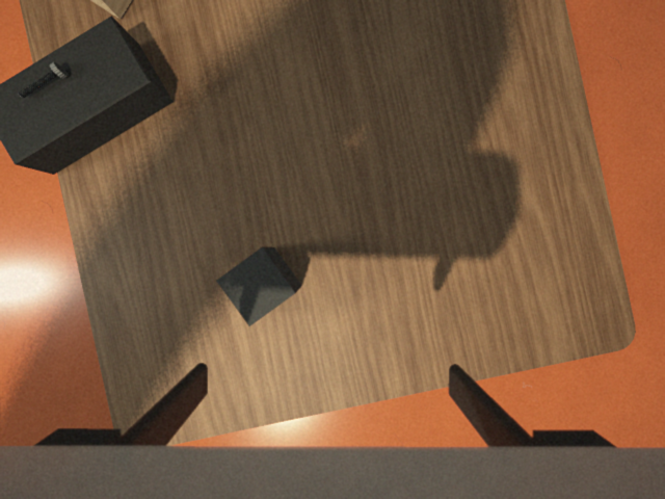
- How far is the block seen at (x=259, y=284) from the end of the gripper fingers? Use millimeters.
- Around 60 mm
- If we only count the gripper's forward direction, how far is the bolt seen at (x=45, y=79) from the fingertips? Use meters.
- Around 0.042 m
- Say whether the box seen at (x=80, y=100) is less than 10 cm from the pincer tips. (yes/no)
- No
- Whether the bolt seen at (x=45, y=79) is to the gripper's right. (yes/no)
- No
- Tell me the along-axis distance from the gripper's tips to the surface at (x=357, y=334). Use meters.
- Around 0.061 m
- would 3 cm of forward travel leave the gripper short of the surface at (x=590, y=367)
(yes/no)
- Yes
